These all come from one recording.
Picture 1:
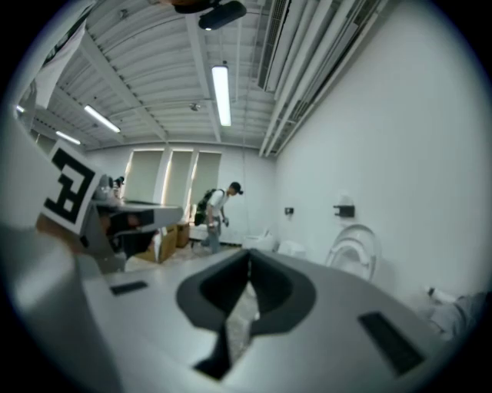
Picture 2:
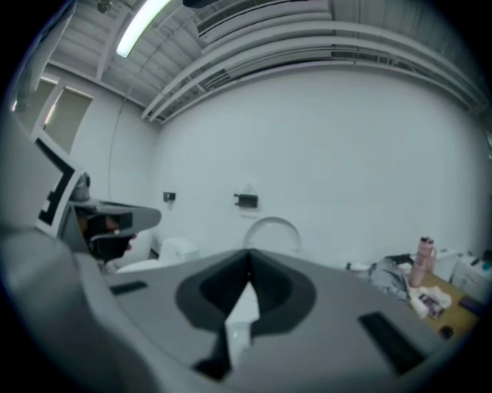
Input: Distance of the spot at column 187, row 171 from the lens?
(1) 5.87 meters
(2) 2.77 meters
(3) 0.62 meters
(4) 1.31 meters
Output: (4)
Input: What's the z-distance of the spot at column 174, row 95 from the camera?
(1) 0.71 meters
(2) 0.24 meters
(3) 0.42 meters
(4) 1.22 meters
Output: (4)
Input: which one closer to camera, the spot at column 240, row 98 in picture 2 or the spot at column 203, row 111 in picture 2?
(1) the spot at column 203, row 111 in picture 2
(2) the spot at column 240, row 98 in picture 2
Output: (2)
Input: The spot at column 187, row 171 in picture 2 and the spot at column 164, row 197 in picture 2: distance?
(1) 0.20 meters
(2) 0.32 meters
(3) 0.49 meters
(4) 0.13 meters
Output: (3)
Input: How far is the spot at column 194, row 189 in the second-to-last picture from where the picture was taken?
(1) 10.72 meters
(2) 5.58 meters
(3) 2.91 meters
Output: (3)
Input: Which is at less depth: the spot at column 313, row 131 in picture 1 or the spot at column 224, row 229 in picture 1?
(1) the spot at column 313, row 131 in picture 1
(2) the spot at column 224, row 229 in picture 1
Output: (1)
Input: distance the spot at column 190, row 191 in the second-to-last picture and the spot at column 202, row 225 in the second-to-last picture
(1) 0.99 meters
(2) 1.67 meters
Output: (1)
